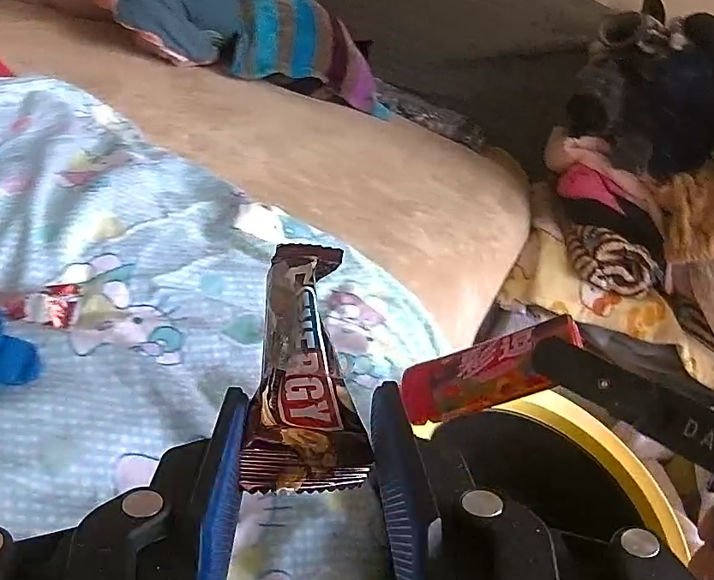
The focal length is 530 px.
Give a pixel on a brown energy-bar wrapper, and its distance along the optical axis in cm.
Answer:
[299, 387], 12.3 cm

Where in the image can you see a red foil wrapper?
(3, 297)

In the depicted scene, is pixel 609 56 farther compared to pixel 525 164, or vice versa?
pixel 525 164

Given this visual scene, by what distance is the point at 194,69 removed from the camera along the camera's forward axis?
1.017m

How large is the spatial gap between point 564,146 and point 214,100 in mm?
735

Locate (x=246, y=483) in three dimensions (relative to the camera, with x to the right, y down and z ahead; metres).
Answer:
(-0.024, 0.043, 0.110)

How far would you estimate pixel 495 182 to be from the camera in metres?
1.143

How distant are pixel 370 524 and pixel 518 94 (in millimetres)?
1480

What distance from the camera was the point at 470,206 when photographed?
900 millimetres

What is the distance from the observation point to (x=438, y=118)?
141.4 centimetres

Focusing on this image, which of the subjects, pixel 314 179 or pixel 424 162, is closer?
pixel 314 179

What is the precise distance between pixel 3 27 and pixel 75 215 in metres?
0.913

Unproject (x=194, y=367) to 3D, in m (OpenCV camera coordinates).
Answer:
(-0.104, 0.050, 0.325)

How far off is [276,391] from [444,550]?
0.062 meters

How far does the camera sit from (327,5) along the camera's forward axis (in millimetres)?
1576

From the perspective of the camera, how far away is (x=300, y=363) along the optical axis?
0.128 metres

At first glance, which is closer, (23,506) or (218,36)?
(23,506)

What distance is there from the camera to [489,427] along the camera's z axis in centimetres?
40.8

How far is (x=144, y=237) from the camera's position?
15.22 inches
